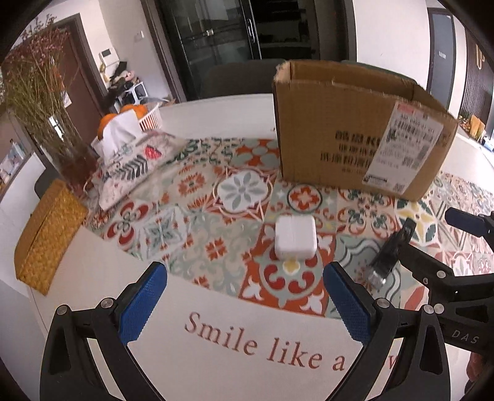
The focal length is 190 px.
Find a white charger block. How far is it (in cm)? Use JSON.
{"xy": [295, 238], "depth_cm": 19.0}
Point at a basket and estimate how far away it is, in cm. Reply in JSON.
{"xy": [151, 121], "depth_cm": 46.7}
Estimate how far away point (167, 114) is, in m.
0.615
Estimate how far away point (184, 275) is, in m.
0.217
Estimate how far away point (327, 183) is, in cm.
25.4
